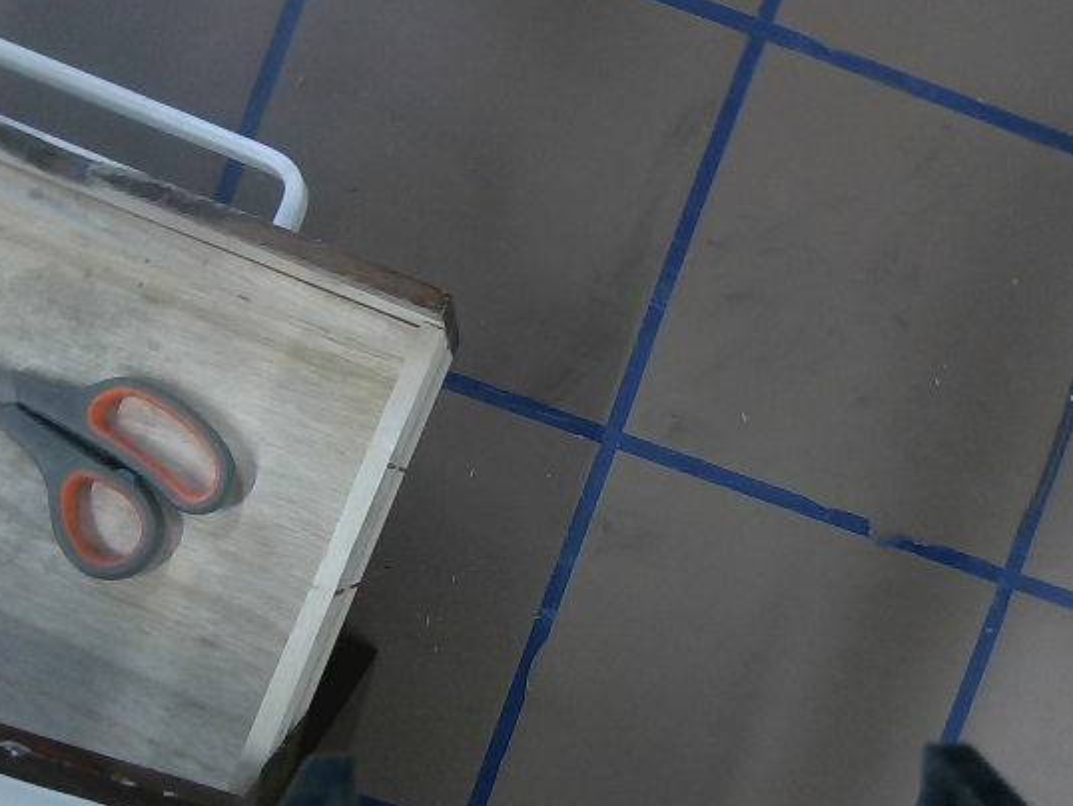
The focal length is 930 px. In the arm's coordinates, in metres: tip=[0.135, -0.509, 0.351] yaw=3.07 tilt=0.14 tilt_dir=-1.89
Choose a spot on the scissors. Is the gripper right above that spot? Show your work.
Scissors: pixel (62, 423)
Where the gripper would land: (572, 553)
Error right in the image: about -0.214 m
Error up in the image: about 0.072 m
Image right, in the arm's axes = (cos(yaw), sin(yaw)) = (cos(3.07), sin(3.07)) = (-0.997, 0.072)
Image up, in the arm's axes = (-sin(yaw), cos(yaw)) = (-0.072, -0.997)
Move = error right * image right + error up * image up = -0.214 * (-0.997, 0.072) + 0.072 * (-0.072, -0.997) = (0.208, -0.087) m
Target = tip + move = (0.135, -0.509) + (0.208, -0.087) = (0.343, -0.596) m
Distance to move = sqrt(0.208^2 + (-0.087)^2) = 0.225 m
Lined up (within 0.02 m)? 0.225 >= 0.02, so no
